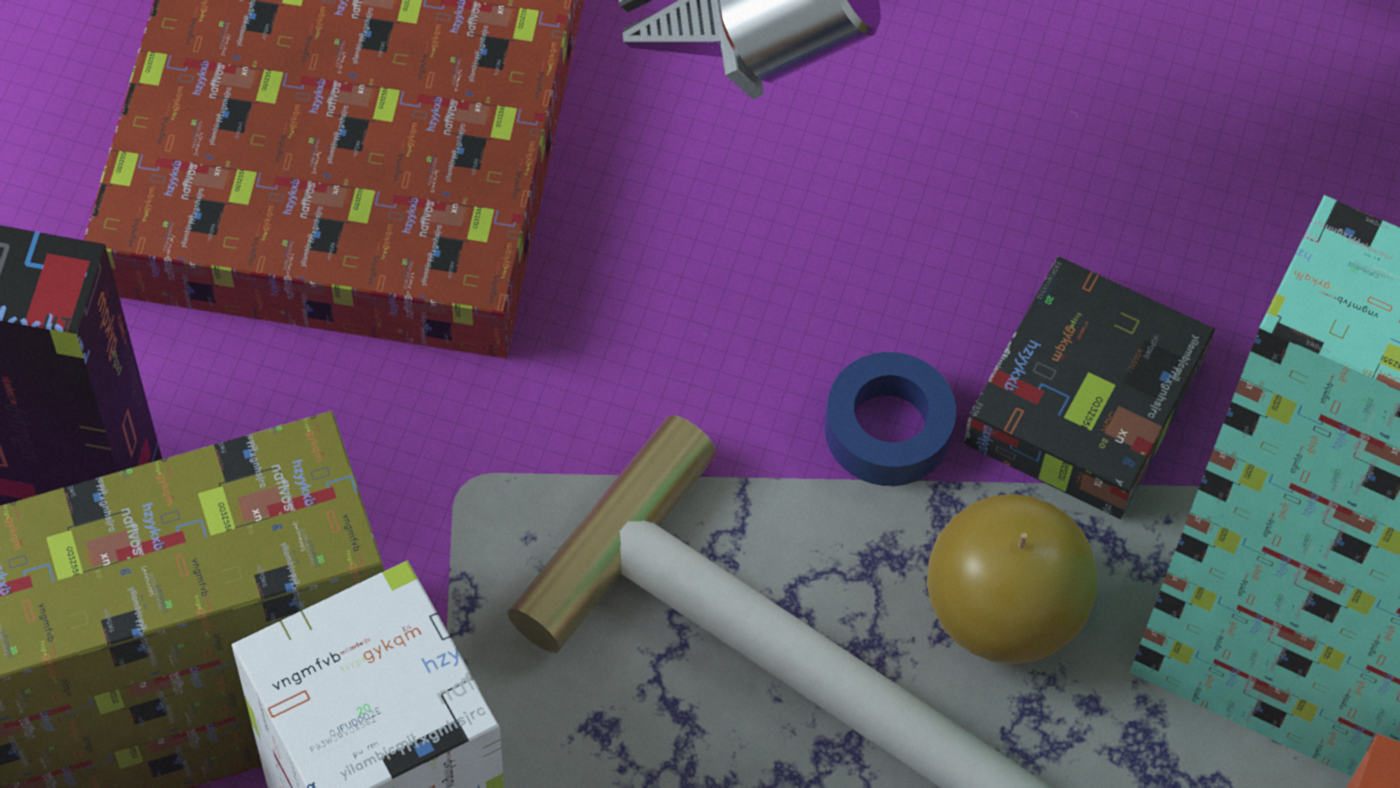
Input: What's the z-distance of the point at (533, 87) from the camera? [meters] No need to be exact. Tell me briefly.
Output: Roughly 1.4 m.
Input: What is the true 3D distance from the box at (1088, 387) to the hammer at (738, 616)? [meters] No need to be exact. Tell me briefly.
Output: About 0.2 m.
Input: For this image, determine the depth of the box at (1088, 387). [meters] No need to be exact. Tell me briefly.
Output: Somewhere near 1.4 m.
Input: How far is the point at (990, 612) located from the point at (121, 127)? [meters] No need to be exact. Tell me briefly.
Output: Around 0.4 m.
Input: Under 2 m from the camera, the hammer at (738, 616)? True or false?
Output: True.
